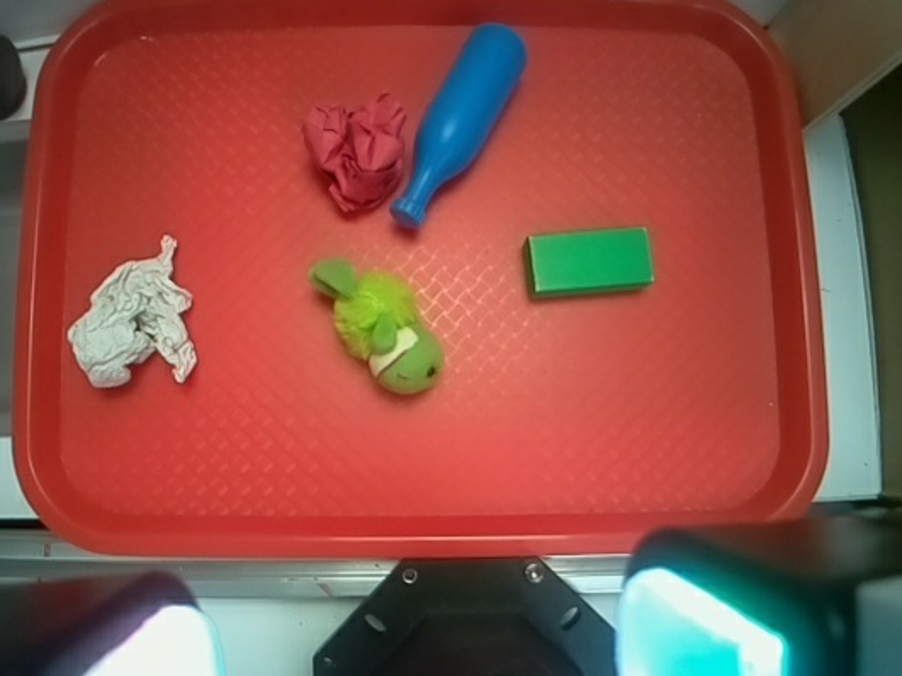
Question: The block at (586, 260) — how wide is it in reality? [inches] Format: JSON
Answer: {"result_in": 1.3}

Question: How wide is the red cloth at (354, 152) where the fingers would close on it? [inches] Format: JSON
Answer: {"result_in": 1.7}

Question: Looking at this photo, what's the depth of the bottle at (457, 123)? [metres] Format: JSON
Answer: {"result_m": 0.268}

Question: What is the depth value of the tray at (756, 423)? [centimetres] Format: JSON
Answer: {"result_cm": 29.0}

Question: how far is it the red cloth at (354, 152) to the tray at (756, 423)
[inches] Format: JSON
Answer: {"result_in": 9.8}

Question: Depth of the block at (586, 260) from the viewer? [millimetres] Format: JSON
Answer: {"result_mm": 279}

